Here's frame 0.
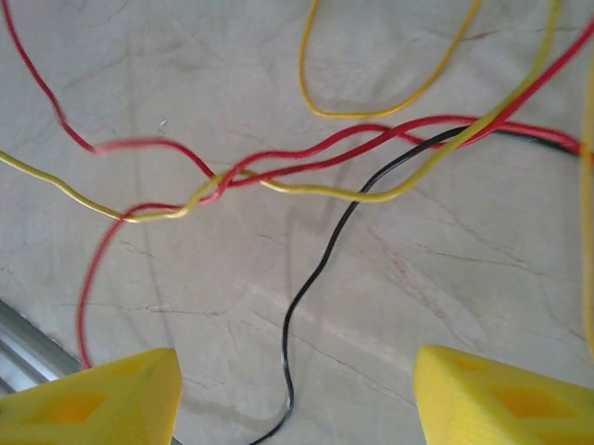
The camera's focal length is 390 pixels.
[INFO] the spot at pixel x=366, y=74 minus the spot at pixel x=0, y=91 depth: -4.7 inches.
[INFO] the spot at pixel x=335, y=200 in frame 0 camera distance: 6.6 inches.
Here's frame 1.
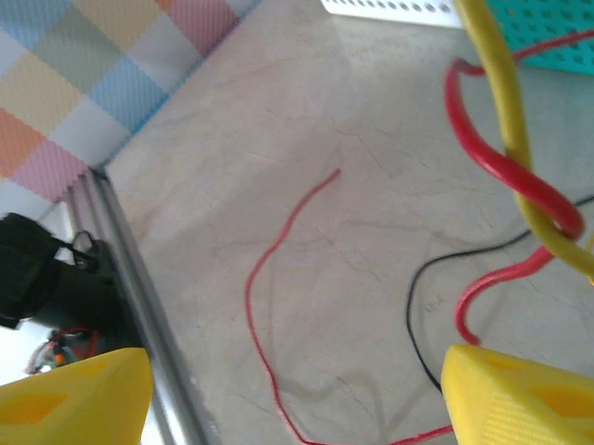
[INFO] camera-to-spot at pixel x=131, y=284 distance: 15.7 inches.
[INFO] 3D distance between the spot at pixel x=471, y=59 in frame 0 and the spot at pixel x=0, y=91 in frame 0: 12.5 inches.
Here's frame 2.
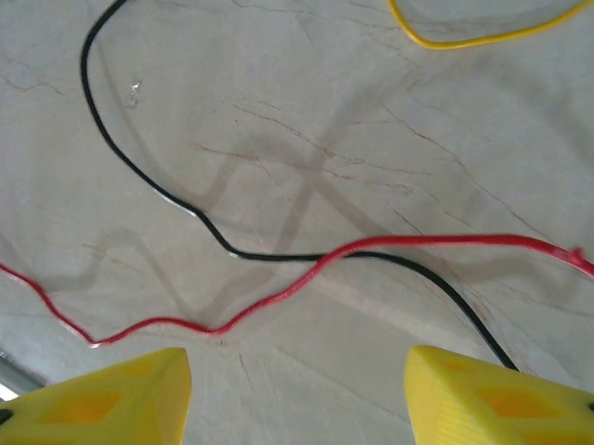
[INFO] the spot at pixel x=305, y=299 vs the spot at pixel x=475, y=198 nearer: The spot at pixel x=475, y=198.
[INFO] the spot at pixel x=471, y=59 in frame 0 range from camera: 5.6 inches.
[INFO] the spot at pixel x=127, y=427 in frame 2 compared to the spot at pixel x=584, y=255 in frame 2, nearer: The spot at pixel x=127, y=427 in frame 2.
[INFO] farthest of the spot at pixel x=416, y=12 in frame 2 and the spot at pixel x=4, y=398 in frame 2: The spot at pixel x=4, y=398 in frame 2.
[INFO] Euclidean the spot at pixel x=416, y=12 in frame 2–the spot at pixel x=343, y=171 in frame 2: 2.0 inches.
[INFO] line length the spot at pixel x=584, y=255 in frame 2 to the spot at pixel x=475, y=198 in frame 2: 1.3 inches.
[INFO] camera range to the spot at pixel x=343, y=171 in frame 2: 5.0 inches.
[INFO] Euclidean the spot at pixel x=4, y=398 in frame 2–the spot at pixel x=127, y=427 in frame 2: 8.8 inches.
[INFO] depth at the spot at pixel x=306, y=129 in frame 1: 14.7 inches.
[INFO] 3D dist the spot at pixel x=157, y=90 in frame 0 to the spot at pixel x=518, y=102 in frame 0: 6.9 inches.
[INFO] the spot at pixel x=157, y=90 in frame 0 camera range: 8.3 inches.
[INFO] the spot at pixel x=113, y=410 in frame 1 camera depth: 3.0 inches.
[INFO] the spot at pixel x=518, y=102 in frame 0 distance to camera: 5.4 inches.
